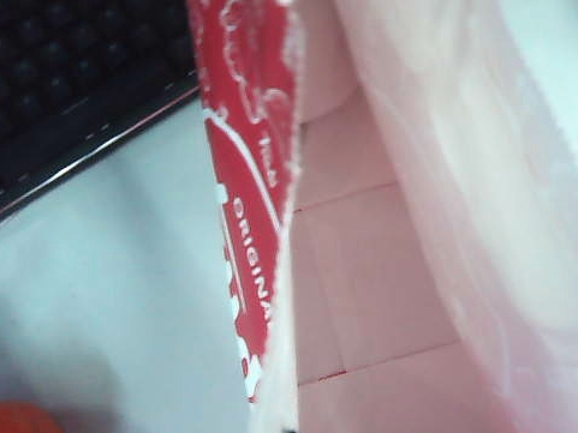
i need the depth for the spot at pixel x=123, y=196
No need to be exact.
352 mm

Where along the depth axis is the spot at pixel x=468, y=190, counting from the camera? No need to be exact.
329 mm

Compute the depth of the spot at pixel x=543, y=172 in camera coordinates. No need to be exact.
334 mm

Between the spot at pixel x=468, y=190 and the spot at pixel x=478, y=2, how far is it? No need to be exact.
128 mm

